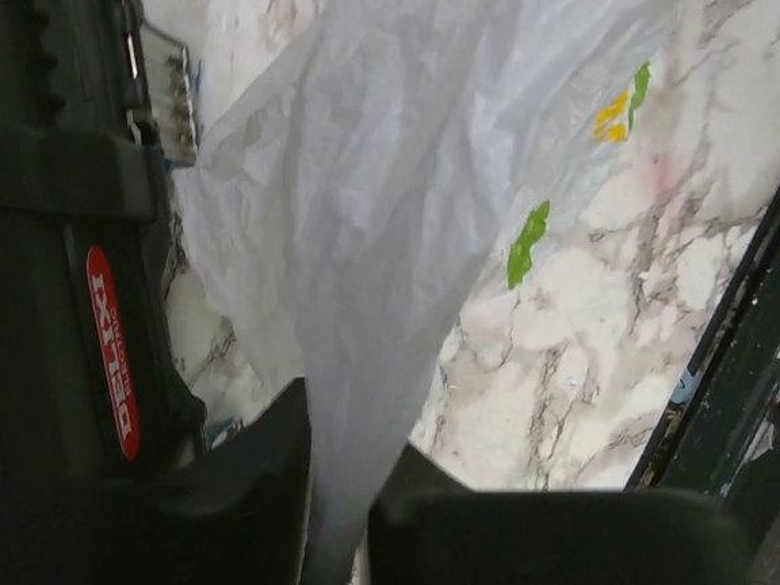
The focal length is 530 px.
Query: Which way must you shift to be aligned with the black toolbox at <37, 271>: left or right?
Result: Hmm, left.
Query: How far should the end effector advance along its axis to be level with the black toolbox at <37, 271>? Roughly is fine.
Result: Roughly 0.03 m.
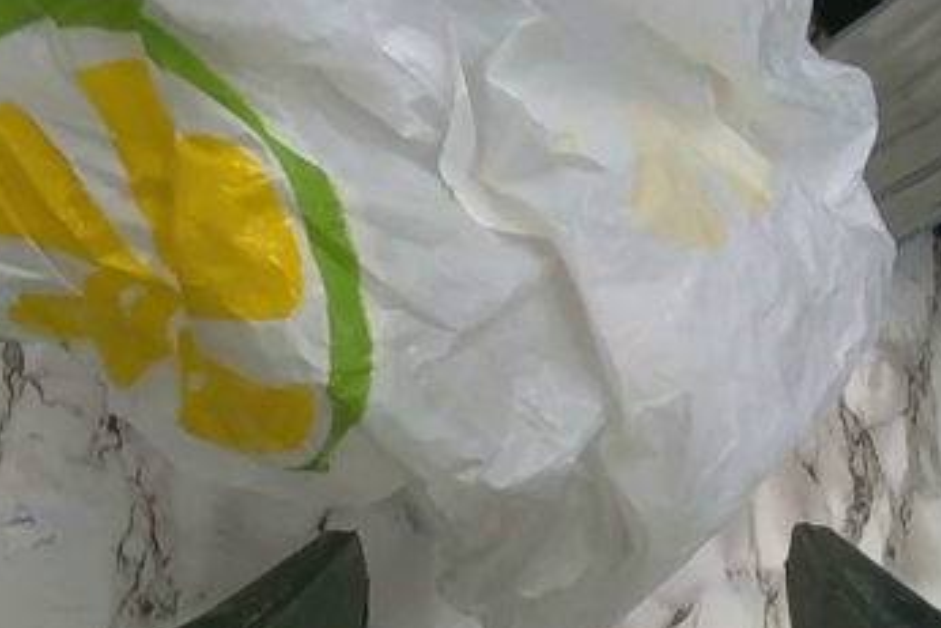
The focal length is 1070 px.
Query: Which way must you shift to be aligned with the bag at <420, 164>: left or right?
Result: Hmm, left.
